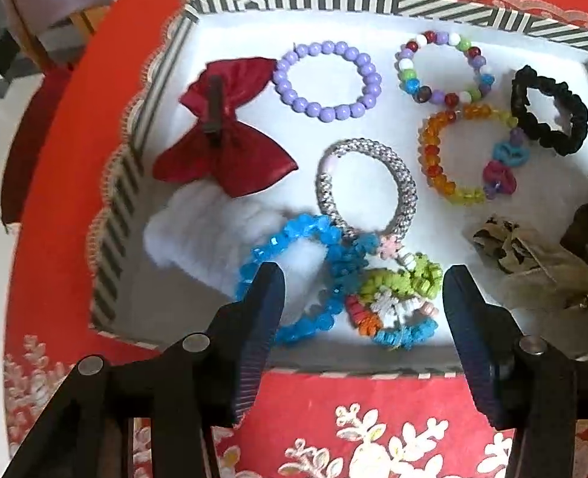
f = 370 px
30 centimeters — is the surface at (421, 80) closer than that to the camera? Yes or no?
Answer: Yes
13 centimeters — is the surface at (258, 233) closer than that to the camera? Yes or no?
Answer: No
30 centimeters — is the surface at (329, 226) closer than that to the camera? Yes or no?
Answer: Yes
31 centimeters — is the surface at (104, 316) closer than that to the camera? Yes or no?
Answer: Yes
